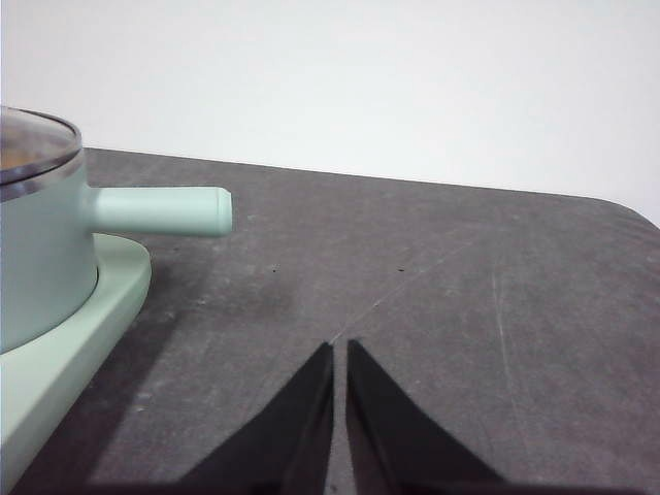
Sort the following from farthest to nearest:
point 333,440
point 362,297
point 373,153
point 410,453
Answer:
point 373,153
point 362,297
point 333,440
point 410,453

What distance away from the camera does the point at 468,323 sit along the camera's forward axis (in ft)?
1.303

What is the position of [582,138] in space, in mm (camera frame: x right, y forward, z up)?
(361, 691, 159)

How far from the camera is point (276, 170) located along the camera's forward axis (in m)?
0.701

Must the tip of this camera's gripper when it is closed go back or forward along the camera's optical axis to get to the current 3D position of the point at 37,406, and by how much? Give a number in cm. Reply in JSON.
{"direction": "forward", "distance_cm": 9.0}

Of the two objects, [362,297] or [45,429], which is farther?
[362,297]

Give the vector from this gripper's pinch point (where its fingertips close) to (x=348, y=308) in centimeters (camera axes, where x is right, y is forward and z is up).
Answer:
(0.7, 27.6, -2.4)

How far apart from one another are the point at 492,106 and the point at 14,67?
27.26 inches

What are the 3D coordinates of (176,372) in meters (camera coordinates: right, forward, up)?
(-0.108, 0.312, -0.085)

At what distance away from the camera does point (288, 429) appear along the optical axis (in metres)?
0.080

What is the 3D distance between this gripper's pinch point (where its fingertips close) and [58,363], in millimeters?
183

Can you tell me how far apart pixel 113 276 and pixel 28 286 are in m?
0.070

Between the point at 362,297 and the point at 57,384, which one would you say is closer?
the point at 57,384

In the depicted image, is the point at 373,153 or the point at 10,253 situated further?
the point at 373,153

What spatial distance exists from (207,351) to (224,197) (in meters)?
0.119

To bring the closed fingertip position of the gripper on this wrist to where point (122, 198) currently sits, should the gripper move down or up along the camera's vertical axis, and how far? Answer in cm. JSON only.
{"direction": "up", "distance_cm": 5.7}

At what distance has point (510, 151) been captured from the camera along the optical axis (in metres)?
0.703

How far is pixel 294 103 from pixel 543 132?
37.0 cm

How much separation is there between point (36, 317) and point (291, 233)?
29.7 centimetres

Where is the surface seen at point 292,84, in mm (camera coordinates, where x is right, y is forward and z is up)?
(-66, 670, 233)

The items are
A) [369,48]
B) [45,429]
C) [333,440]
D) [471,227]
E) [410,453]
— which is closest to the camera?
[410,453]

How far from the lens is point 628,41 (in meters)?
0.630

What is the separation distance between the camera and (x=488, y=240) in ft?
1.817

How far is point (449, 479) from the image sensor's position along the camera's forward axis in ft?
0.217

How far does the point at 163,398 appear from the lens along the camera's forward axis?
11.49 inches

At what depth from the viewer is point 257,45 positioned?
649 millimetres

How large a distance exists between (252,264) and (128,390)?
178 millimetres
